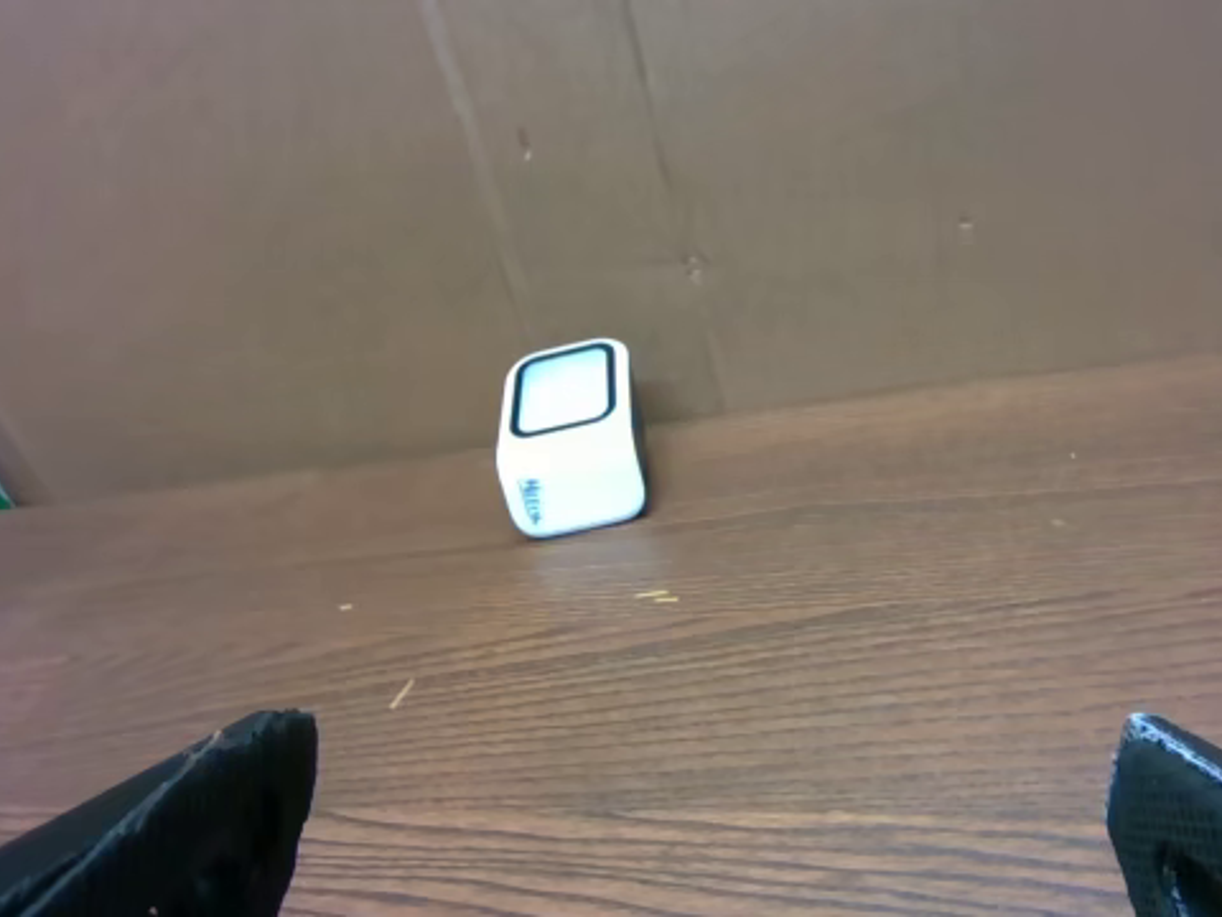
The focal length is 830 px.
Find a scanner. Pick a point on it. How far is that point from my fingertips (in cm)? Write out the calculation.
Where the fingertips would meet: at (703, 758), depth ≈ 9.5 cm
Scanner: at (574, 441), depth ≈ 52.6 cm
Ahead = object depth - fingertip depth = 52.6 - 9.5 = 43.1 cm
Right of the fingertips ≈ -8.3 cm
Down from the fingertips ≈ -4.3 cm
Straight-line distance = √(ahead² + right² + down²) = √(43.1² + (-8.3)² + (-4.3)²) = 44.1 cm
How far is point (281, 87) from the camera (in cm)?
62.3
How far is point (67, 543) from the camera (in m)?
0.75
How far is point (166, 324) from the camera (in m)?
0.76
